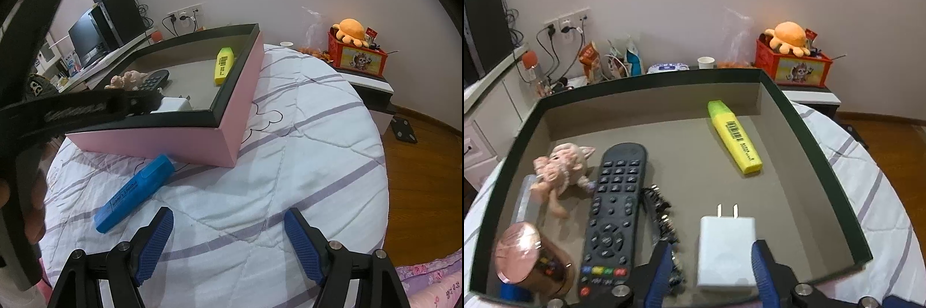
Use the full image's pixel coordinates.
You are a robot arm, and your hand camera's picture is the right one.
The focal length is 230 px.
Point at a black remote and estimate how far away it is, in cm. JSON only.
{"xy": [615, 210], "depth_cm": 17.1}
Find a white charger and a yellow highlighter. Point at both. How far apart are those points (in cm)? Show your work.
White charger: pixel (726, 251), depth ≈ 14.7 cm
Yellow highlighter: pixel (736, 136), depth ≈ 22.5 cm
Gap across the image ≈ 9.5 cm
Depth gap = 22.5 - 14.7 = 7.8 cm
Distance = √(gap across the image² + depth gap²) = √(9.5² + 7.8²) = 12.3 cm
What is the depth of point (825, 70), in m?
0.896
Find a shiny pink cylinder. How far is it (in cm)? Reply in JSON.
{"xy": [525, 255], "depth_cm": 10.7}
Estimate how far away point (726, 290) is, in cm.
13.9
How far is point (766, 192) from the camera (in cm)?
20.5
